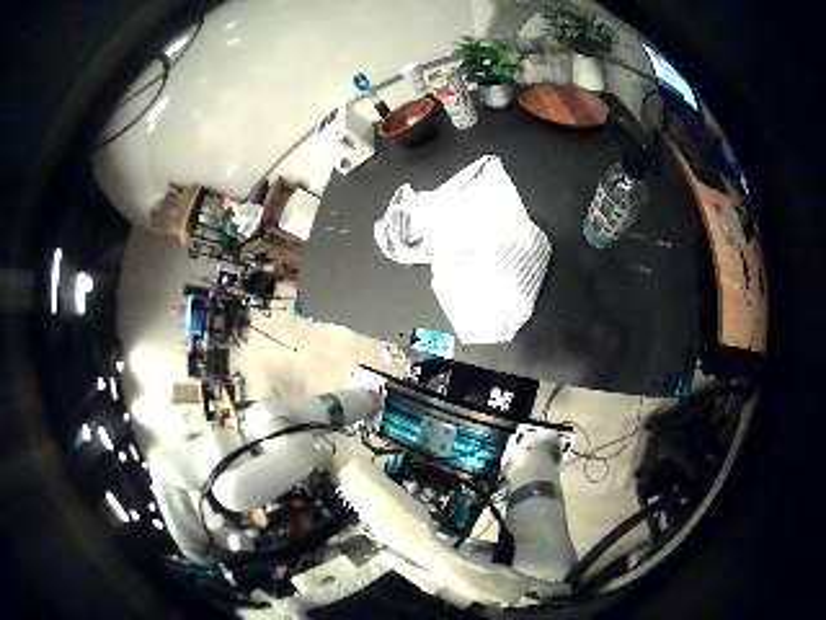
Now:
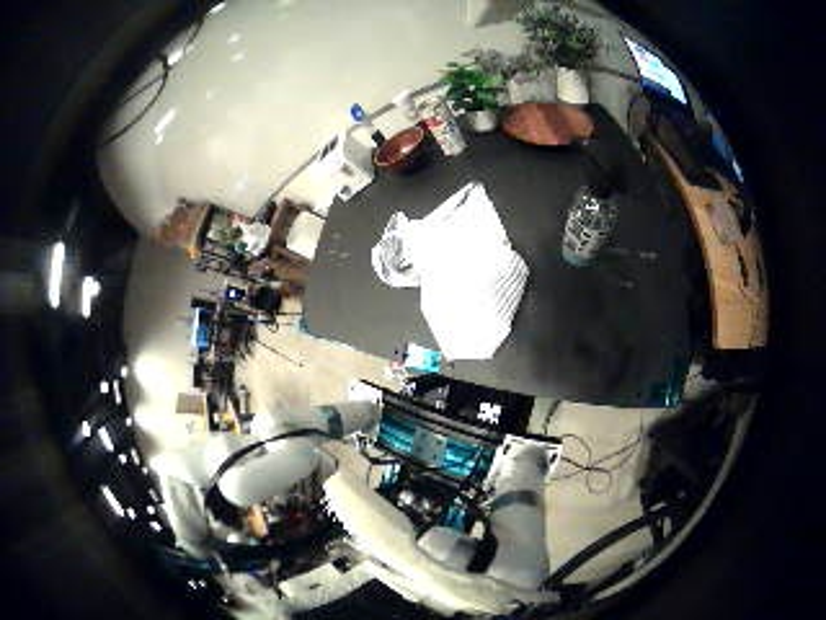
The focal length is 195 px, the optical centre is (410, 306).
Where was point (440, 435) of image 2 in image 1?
[449, 424]
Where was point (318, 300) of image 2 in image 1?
[316, 280]
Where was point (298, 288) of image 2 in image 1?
[292, 270]
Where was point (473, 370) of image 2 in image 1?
[491, 354]
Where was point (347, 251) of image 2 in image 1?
[346, 228]
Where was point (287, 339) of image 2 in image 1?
[282, 324]
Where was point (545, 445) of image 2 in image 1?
[558, 434]
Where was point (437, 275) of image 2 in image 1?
[450, 250]
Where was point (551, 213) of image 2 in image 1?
[572, 192]
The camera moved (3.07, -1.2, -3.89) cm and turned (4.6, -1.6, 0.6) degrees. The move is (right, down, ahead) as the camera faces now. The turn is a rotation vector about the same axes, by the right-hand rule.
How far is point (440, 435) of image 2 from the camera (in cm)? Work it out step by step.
Match in image 1: (449, 424)
Lens distortion: too large to triangulate
Depth by eye ~ 42.2 cm
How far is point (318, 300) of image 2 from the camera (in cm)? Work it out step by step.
Match in image 1: (316, 280)
Lens distortion: small
Without the rotation = (316, 280) rotated by (-4.6, 1.6, -0.6) degrees = (323, 297)
Disparity in x = 323 - 318 = 5 px, too small to triangulate
Depth by eye ~ 68.5 cm
